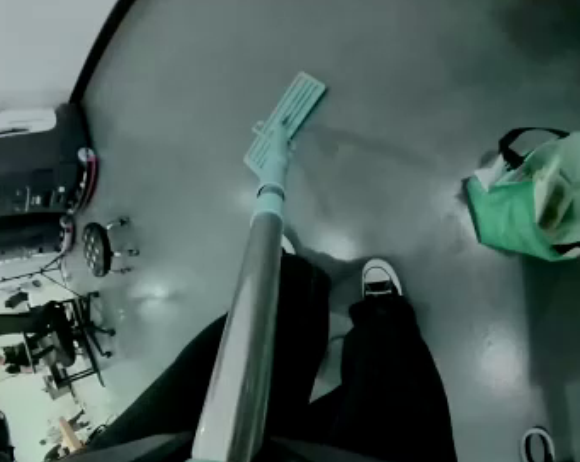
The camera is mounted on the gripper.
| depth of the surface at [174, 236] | 116.2 cm |
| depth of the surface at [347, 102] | 76.9 cm |
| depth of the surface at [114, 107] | 137.6 cm |
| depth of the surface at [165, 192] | 117.2 cm |
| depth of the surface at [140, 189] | 127.9 cm |
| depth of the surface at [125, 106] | 132.0 cm |
